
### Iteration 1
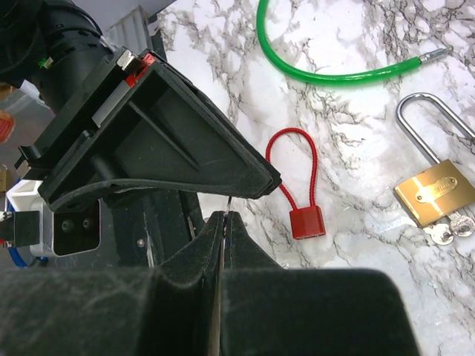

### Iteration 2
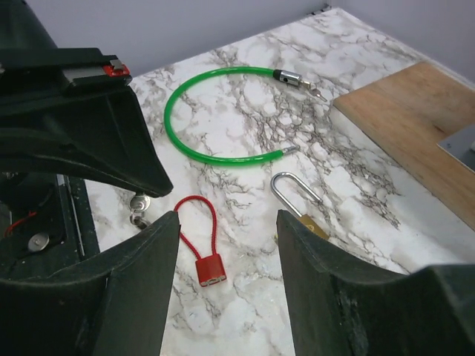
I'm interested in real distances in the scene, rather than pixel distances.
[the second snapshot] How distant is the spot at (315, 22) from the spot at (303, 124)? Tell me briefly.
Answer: roughly 0.368 m
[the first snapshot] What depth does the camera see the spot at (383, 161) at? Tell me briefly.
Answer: That's 0.313 m.
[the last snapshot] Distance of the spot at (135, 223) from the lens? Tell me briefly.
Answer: Around 0.424 m.
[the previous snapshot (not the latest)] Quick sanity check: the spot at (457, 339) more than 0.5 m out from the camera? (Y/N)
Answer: N.
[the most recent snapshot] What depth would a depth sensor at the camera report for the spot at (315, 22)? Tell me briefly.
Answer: Somewhere near 0.723 m.
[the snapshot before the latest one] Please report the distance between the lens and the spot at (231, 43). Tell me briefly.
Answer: That's 0.457 m.
